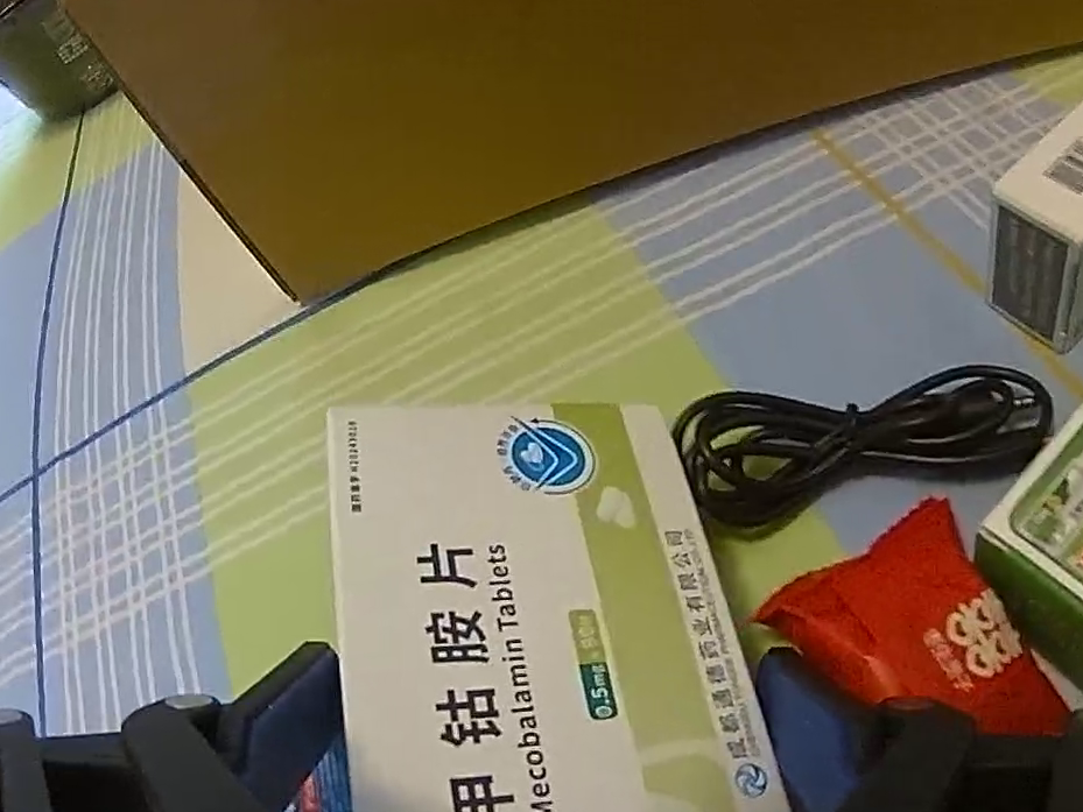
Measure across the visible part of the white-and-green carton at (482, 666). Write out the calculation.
Real span: about 6.7 cm
Endpoints: (342, 675), (741, 652)
Span in the image = sqrt((741 - 342)^2 + (675 - 652)^2) = 400 px
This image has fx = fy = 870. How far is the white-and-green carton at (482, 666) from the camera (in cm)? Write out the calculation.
Distance from the camera = focal length * real span / span in the image = 870 * 6.7 / 400 = 14.6 cm
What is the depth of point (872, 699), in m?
0.14
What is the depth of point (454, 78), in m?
0.21
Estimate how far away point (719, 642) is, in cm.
14.7
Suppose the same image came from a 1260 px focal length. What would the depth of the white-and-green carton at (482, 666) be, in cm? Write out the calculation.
Distance from the camera = focal length * real span / span in the image = 1260 * 6.7 / 400 = 21.1 cm
